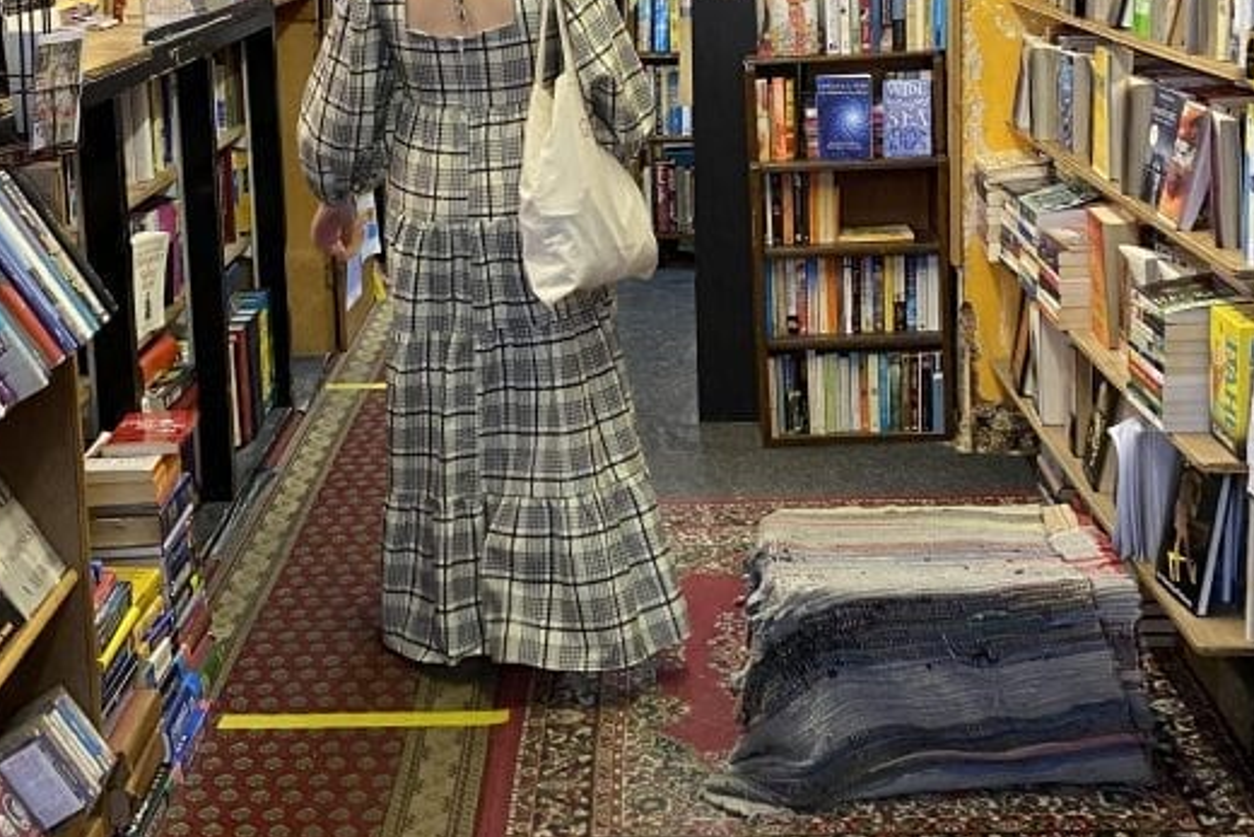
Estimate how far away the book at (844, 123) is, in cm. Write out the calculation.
Opposite edges: (844, 73), (844, 162)
Physical span ≈ 25.2 cm
Span in pixels = 162 - 73 = 89 px
Focal length ≈ 1790 px
Depth = focal length * physical span / span in pixels = 1790 * 25.2 / 89 = 506.8 cm
